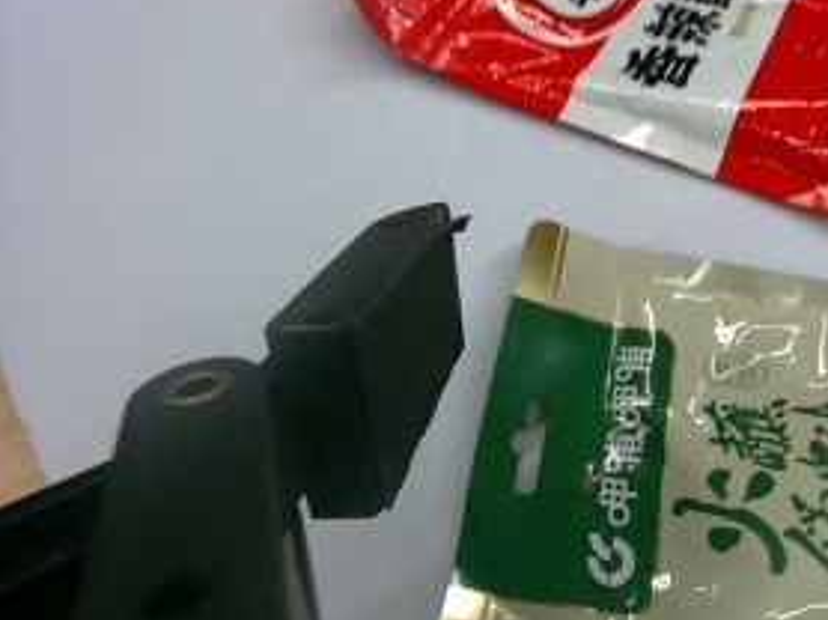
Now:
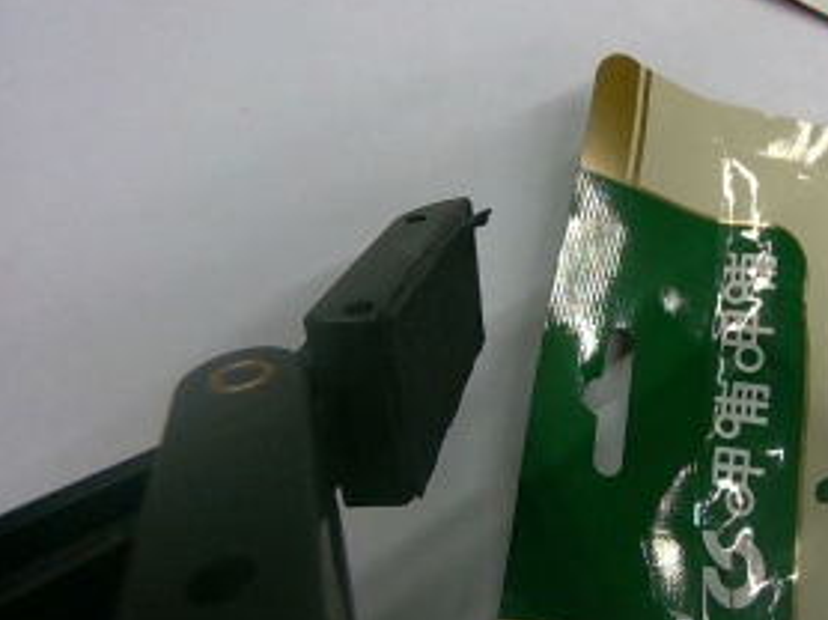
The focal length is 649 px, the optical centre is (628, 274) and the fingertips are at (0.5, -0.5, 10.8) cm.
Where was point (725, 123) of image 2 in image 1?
[624, 260]
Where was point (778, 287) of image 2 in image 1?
[653, 371]
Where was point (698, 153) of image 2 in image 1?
[601, 282]
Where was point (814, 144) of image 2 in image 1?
[692, 271]
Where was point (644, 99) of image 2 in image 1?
[562, 247]
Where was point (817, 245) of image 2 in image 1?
[686, 343]
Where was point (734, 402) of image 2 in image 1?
[618, 448]
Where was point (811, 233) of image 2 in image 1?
[682, 335]
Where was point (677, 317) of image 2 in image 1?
[581, 391]
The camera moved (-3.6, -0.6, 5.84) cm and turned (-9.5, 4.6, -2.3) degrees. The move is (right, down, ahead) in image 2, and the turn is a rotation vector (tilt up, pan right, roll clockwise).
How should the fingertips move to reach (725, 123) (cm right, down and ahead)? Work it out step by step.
Same point in image 1: (624, 260)
Lens distortion: small
Without the rotation = (624, 260) rotated by (9.5, -4.6, 2.3) degrees = (574, 149)
Shift in x = 574 - 725 = -151 px
Pixels from centre = 574 - 628 = -54 px
Depth = (focal length × move right - pixels from centre × move ahead) / shift = (649 × (-3.6) - (-54) × 5.84) / (-151) = (-2336.4 - (-315.36)) / (-151) = -2021.04 / (-151) = 13.4 cm
Right of the camera = (x - centre x) × depth / focal length = (725 - 628) × 13.4 / 649 = 2.0 cm
Down from the camera = (y - centre y) × depth / focal length = (123 - 274) × 13.4 / 649 = -3.1 cm
Offset = (right, down, depth) - fingertips = (2.0, -3.1, 13.4) - (0.5, -0.5, 10.8) = (1.5, -2.6, 2.6) cm
Between the fingers? no
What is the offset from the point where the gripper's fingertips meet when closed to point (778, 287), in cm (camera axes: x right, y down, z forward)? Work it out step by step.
Same point in image 1: (653, 371)
Lens distortion: small
Without the rotation = (653, 371) rotated by (9.5, -4.6, 2.3) degrees = (599, 263)
Shift in x = 599 - 778 = -179 px
Pixels from centre = 599 - 628 = -29 px
Depth = (focal length × move right - pixels from centre × move ahead) / shift = (649 × (-3.6) - (-29) × 5.84) / (-179) = (-2336.4 - (-169.36)) / (-179) = -2167.04 / (-179) = 12.1 cm
Right of the camera = (x - centre x) × depth / focal length = (778 - 628) × 12.1 / 649 = 2.8 cm
Down from the camera = (y - centre y) × depth / focal length = (287 - 274) × 12.1 / 649 = 0.2 cm
Offset = (right, down, depth) - fingertips = (2.8, 0.2, 12.1) - (0.5, -0.5, 10.8) = (2.3, 0.7, 1.3) cm
Between the fingers? maybe
